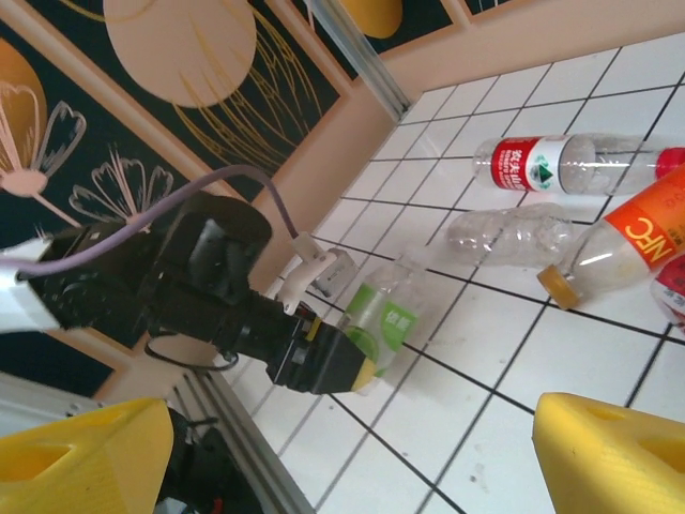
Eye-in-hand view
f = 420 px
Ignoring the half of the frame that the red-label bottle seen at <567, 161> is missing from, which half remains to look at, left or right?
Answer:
Right
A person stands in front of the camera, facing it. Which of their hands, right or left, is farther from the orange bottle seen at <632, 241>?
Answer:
Right
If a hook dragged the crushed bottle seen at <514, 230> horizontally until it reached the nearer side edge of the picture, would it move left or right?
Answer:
Right
